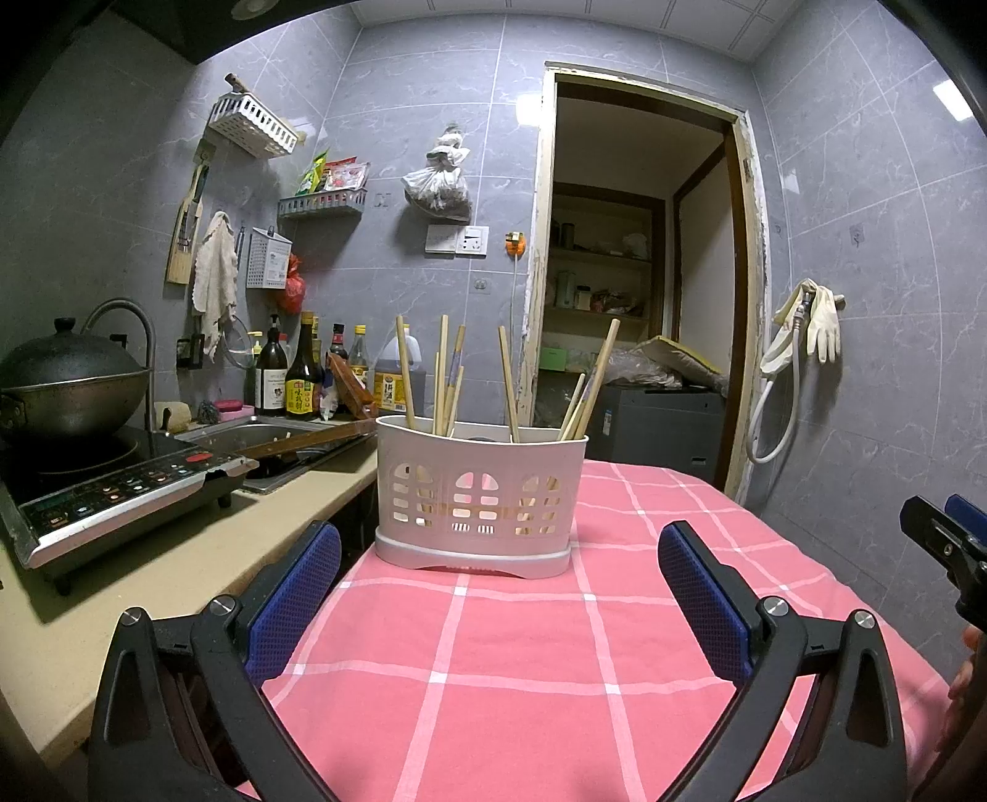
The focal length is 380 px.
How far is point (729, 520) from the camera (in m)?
0.438
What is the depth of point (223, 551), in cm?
26.1
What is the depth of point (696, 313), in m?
1.715
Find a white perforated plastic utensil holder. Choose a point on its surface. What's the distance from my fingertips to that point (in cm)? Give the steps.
Where the fingertips would meet: at (494, 515), depth ≈ 13.1 cm
White perforated plastic utensil holder: at (461, 502), depth ≈ 30.5 cm
Ahead = object depth - fingertip depth = 30.5 - 13.1 = 17.4 cm
Right of the fingertips ≈ -2.8 cm
Down from the fingertips ≈ 3.6 cm
Straight-line distance = sqrt(ahead^2 + right^2 + down^2) = sqrt(17.4^2 + (-2.8)^2 + 3.6^2) = 18.0 cm
